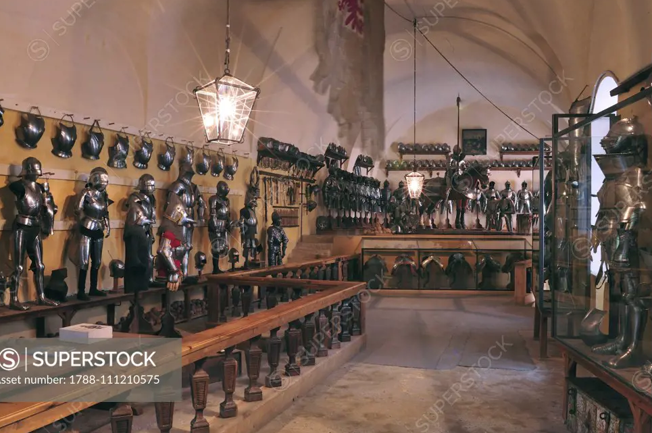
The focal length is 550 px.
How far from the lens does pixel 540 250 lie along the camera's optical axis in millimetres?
4881

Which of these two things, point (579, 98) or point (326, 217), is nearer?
point (579, 98)

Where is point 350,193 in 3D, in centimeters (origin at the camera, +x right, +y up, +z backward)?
(60, 56, -1329)

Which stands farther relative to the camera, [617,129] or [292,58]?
[292,58]

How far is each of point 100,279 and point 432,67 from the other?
9.36m

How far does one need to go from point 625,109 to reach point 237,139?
2.76 meters

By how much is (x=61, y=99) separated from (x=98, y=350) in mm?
3926

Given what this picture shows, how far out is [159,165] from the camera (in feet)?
23.0

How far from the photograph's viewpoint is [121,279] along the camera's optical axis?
21.5 ft

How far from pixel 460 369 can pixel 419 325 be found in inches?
84.1

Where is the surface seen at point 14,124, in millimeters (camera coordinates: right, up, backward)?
(-2869, 847, -5090)

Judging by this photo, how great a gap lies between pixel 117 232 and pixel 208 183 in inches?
75.1

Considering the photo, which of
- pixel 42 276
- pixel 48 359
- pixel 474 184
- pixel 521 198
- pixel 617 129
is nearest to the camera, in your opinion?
pixel 48 359

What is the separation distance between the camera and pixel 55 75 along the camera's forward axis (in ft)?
18.2

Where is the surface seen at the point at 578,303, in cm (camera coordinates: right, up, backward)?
(181, -62, -394)

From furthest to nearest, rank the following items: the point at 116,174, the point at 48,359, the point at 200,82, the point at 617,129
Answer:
the point at 200,82
the point at 116,174
the point at 617,129
the point at 48,359

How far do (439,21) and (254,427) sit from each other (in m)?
9.03

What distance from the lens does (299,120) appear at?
35.1 ft

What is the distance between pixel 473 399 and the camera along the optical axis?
4.06 meters

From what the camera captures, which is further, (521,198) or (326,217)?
(521,198)

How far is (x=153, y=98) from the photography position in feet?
22.5

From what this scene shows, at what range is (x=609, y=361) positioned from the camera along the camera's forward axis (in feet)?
10.1

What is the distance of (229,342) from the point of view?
3060 mm
